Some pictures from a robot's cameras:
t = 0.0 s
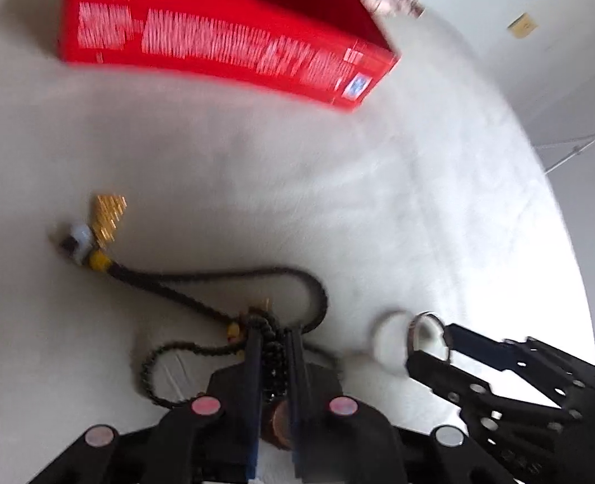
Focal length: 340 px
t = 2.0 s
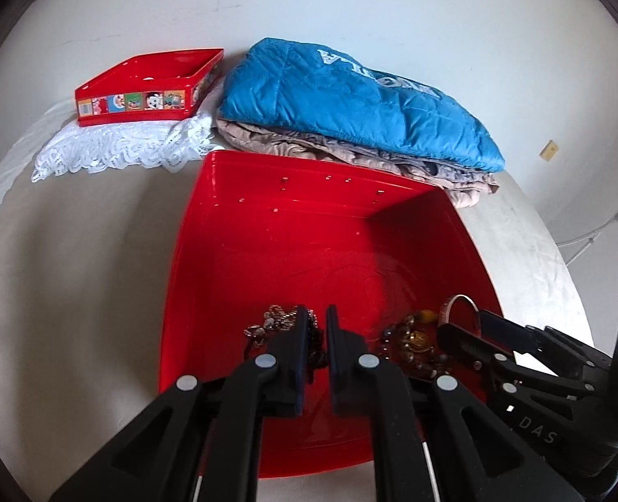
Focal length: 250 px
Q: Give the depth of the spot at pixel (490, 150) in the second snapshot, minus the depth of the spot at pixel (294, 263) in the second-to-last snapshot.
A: 13.5 centimetres.
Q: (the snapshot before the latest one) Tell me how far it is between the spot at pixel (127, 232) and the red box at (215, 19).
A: ~13.9 centimetres.
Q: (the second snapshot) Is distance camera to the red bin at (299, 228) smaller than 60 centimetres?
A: Yep.
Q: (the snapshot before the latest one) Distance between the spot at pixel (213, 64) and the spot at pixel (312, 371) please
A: ~20.7 centimetres.
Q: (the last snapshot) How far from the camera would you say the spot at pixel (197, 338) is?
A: ~16.8 centimetres.
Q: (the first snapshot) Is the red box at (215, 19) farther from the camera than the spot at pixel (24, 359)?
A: Yep.
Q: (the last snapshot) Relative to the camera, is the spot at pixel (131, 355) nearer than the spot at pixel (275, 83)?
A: Yep.
